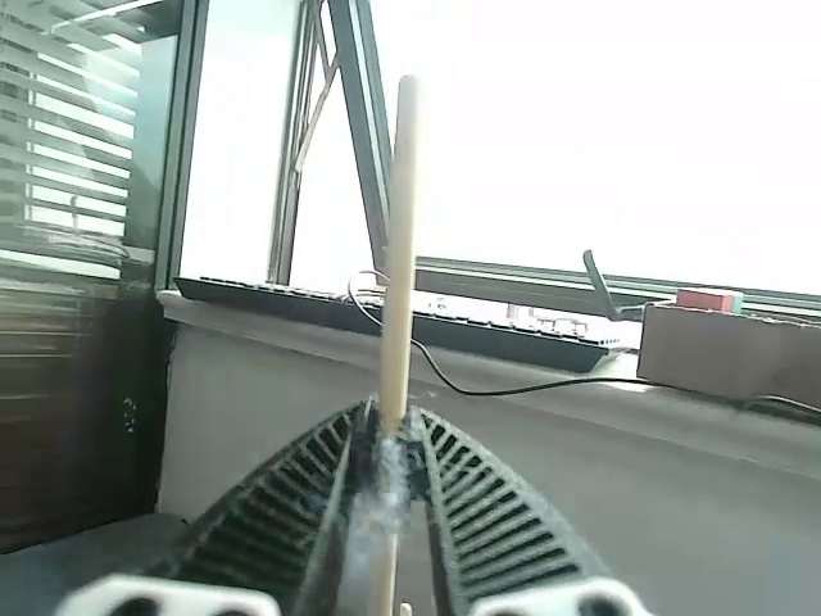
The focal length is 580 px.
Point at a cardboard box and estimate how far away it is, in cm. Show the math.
Position in the image: (716, 353)
Edge pixels: (727, 396), (739, 314)
Size in the image = √((739 - 727)² + (396 - 314)²) = 83 px
Physical size ≈ 4.9 cm
Depth = focal length × physical size / size in the image = 580 × 4.9 / 83 = 34.2 cm
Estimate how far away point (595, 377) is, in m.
0.388
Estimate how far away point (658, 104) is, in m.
0.693
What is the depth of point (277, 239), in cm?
78.6
